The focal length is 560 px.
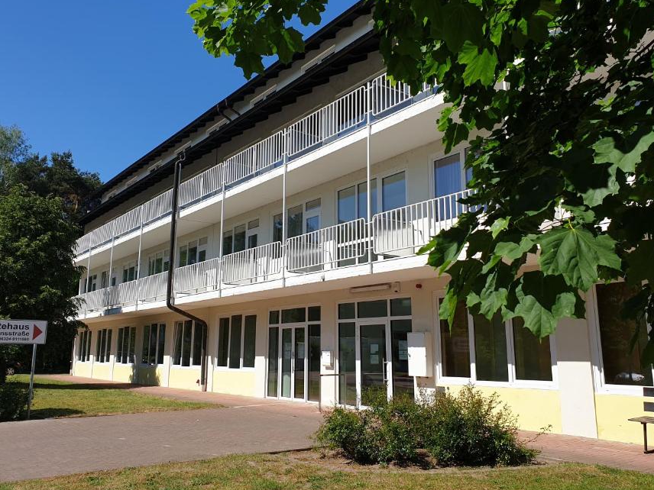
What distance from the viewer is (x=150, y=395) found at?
20085 millimetres

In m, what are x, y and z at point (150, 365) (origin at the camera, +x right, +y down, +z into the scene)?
(-8.47, 5.75, 27.06)

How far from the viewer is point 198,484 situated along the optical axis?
22.3ft

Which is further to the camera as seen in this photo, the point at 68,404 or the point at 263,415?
the point at 68,404

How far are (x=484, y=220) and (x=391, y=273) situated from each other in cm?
1022

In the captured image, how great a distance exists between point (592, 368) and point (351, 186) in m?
8.13

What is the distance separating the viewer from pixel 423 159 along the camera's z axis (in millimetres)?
13778

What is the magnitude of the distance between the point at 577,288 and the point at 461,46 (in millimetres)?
1149

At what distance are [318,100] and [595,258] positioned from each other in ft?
56.0

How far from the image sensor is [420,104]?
12.2 meters

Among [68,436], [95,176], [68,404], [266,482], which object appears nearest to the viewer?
[266,482]

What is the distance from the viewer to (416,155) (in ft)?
45.9

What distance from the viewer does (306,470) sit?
25.0 ft

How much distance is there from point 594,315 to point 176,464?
7597 millimetres

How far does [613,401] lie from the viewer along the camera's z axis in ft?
32.9

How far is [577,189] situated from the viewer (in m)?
1.85

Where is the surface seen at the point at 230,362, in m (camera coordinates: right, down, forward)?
(-3.57, 4.32, 20.92)

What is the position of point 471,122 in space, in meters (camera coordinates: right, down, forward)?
(0.86, -0.73, 3.35)

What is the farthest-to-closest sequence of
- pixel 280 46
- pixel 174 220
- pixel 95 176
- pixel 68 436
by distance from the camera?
pixel 95 176, pixel 174 220, pixel 68 436, pixel 280 46

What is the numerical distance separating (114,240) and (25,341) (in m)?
15.5

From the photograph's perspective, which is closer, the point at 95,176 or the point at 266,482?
the point at 266,482

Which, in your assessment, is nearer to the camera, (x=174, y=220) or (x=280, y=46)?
(x=280, y=46)

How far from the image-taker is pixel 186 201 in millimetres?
22240
